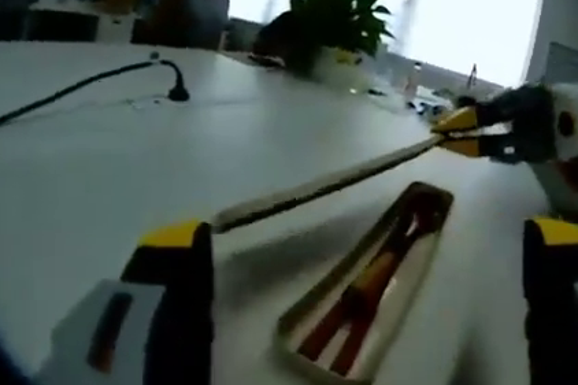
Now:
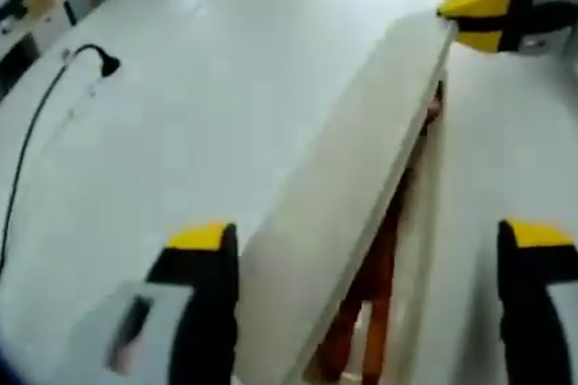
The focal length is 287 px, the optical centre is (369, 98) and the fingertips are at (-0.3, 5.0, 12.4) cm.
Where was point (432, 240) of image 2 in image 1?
[418, 293]
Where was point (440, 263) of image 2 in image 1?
[421, 311]
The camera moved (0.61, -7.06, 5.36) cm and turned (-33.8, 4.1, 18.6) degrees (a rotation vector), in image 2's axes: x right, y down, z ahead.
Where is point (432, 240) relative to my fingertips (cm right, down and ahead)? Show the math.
Match in image 1: (418, 293)
Lens distortion: too large to triangulate
Depth by eye: about 14.3 cm
Right of the camera: about 3.5 cm
Down from the camera: about 7.9 cm
From the fingertips = (right, down, depth) - fingertips = (3.5, 7.9, 14.3) - (-0.3, 5.0, 12.4) = (3.8, 2.9, 1.9) cm
Between the fingers? no
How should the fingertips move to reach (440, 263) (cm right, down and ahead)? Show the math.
Match in image 1: (421, 311)
Lens distortion: too large to triangulate
Depth by eye: about 13.3 cm
Right of the camera: about 3.8 cm
Down from the camera: about 8.9 cm
From the fingertips = (right, down, depth) - fingertips = (3.8, 8.9, 13.3) - (-0.3, 5.0, 12.4) = (4.1, 3.9, 0.9) cm
Between the fingers? no
